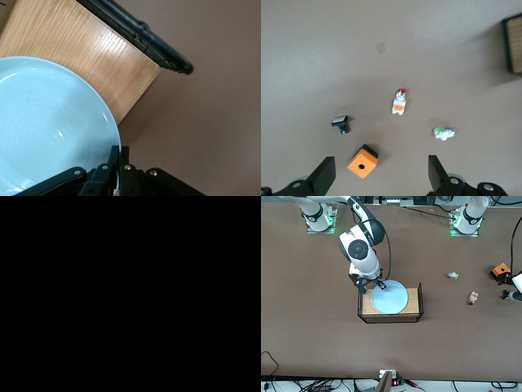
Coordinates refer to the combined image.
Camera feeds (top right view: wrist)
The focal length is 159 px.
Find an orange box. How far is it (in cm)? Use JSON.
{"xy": [362, 162], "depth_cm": 53.8}
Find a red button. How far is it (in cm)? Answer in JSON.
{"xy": [399, 102], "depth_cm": 50.1}
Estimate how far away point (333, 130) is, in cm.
58.0
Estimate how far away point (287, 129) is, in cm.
58.9
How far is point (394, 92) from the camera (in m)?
0.52
